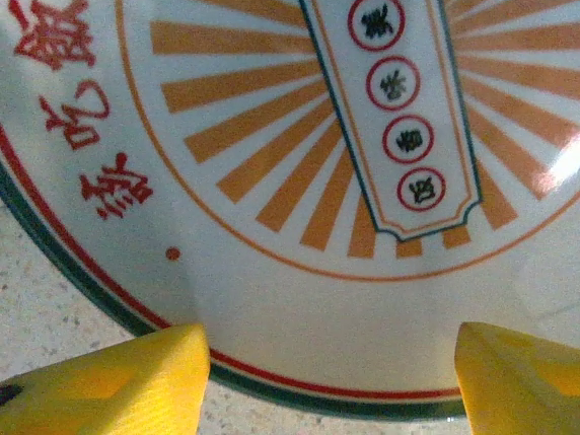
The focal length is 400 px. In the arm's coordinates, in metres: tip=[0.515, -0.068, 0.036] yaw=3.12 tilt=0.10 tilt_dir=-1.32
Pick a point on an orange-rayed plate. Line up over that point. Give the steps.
Orange-rayed plate: pixel (254, 293)
Going straight down, the gripper lands at: (332, 318)
Error right in the picture ≈ -0.020 m
Error up in the picture ≈ 0.008 m
Picture right, in the arm's axes = (cos(yaw), sin(yaw)) = (cos(3.12), sin(3.12)) = (-1.000, 0.022)
Picture up, in the arm's axes = (-sin(yaw), cos(yaw)) = (-0.022, -1.000)
Move = error right · picture right + error up · picture up = -0.020 · (-1.000, 0.022) + 0.008 · (-0.022, -1.000) = (0.020, -0.008) m
Target = tip + move = (0.515, -0.068) + (0.020, -0.008) = (0.535, -0.076) m
Length of the move = √(0.020² + (-0.008)²) = 0.022 m
Lined up before moving (within 0.02 m)? 0.022 ≥ 0.02, so no
